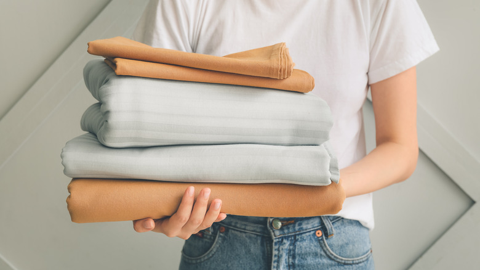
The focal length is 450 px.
1. Can you estimate how long the tan folded sheet at (x=170, y=198) is? Measure in centimeters. Say it as you would aloud.
Thirty-eight centimetres
2. Report the longest visible dimension of the textured linen fabric at (x=201, y=163). Measure in centimeters. Say it as you would aloud.
Thirty-eight centimetres
3. If I drew a straight line from the textured linen fabric at (x=201, y=163) to the tan folded sheet at (x=170, y=198), how long would it be? Measure in centimeters. Say it as you would aloud.
Seven centimetres
